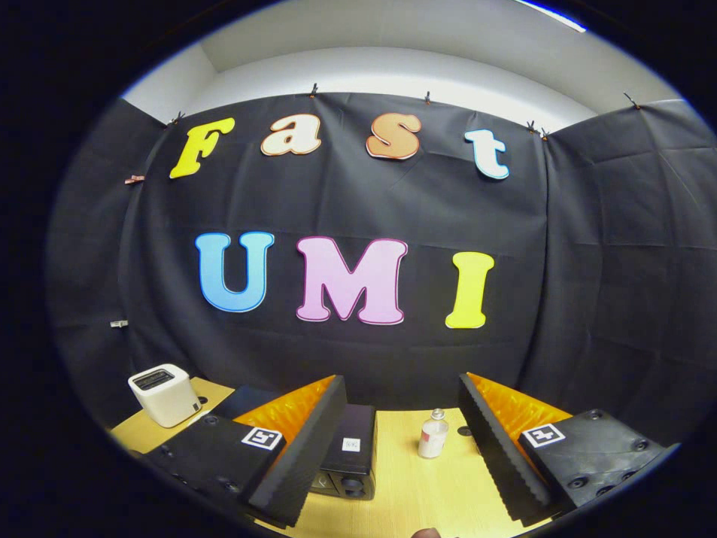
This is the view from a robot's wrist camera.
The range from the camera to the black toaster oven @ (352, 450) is 0.283 m.
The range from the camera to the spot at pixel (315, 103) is 0.801 m.
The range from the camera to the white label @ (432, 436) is 0.382 m.
